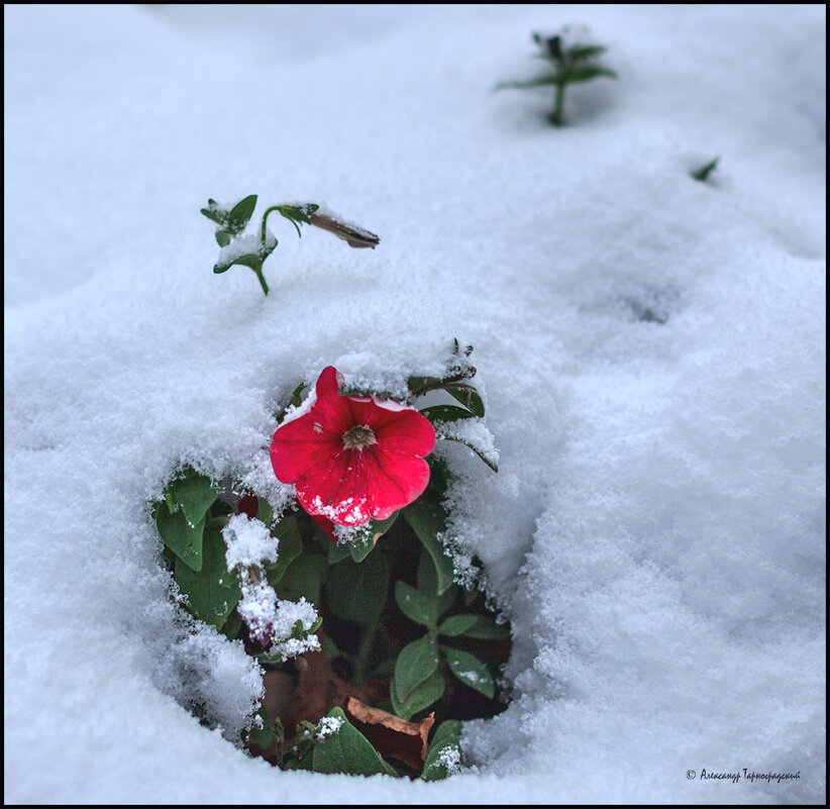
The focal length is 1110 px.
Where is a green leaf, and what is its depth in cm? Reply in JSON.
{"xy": [209, 582], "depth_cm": 40.6}
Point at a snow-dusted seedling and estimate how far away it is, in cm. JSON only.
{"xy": [350, 580], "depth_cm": 43.8}
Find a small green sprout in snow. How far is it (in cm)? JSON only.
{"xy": [265, 238], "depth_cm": 43.9}
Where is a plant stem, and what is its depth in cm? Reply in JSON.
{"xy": [365, 653], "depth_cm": 44.0}
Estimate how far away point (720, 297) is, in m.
0.50
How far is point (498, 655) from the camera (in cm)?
44.4
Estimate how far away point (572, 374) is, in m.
0.48
